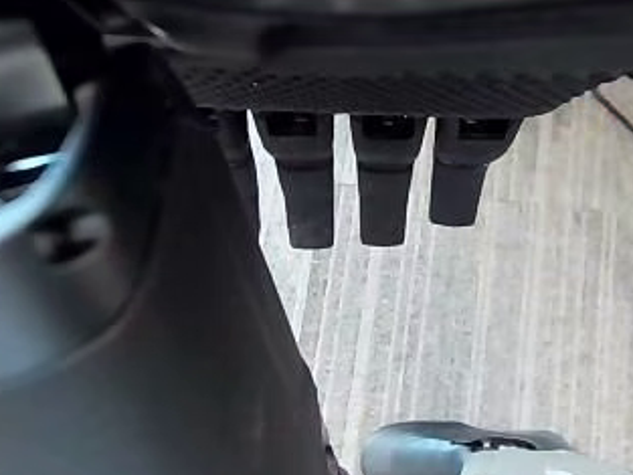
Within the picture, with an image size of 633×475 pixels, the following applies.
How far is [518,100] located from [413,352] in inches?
21.26

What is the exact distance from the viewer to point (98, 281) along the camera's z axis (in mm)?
55

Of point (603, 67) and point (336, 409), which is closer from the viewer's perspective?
point (603, 67)

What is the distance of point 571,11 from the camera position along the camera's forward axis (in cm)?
5.6

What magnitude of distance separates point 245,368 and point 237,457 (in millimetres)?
10

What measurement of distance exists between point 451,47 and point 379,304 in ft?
1.866

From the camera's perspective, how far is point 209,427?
6.9 cm

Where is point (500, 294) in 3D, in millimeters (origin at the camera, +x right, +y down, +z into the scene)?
(186, 58, 606)

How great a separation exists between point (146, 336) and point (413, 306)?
571 mm

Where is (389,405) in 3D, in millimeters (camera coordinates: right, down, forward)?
(72, 162, 604)

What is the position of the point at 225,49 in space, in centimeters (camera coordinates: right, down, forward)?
(-0.9, -1.9, 6.1)

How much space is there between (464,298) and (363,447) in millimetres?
171

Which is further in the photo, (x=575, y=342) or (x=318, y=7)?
(x=575, y=342)

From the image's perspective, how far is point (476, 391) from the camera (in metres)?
0.596

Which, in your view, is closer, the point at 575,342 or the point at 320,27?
the point at 320,27

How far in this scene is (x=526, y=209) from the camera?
24.14 inches

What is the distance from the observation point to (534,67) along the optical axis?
0.215 feet

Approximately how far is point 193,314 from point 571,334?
1.953 ft

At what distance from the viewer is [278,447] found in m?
0.082

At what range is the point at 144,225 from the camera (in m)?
0.058

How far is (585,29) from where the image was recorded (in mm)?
58
